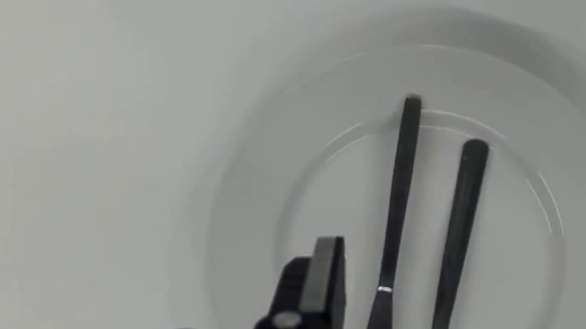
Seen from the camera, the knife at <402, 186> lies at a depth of 36.5 cm.
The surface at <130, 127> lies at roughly 42.3 cm from the camera.
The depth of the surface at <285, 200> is 38.5 cm.
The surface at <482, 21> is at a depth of 37.7 cm.
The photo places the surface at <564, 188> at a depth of 34.5 cm.
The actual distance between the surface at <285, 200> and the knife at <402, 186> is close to 7.4 cm.
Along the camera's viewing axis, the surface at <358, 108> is 37.6 cm out.
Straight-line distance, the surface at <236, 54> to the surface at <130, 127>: 8.5 cm.
